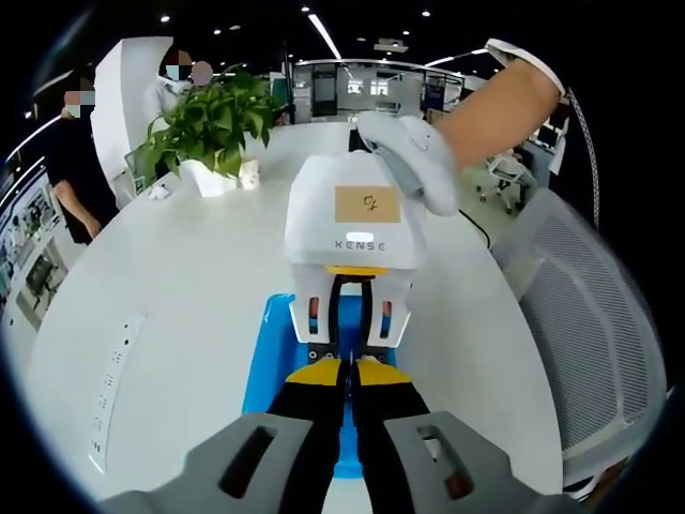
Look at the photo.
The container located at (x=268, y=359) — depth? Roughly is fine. It's 8 inches away.
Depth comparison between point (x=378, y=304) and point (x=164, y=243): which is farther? That's point (x=164, y=243).
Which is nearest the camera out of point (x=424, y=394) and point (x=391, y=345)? Point (x=391, y=345) is in front.
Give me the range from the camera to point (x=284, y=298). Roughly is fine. Maybe 9 inches.
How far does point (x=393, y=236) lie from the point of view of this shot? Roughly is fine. Roughly 3 inches.
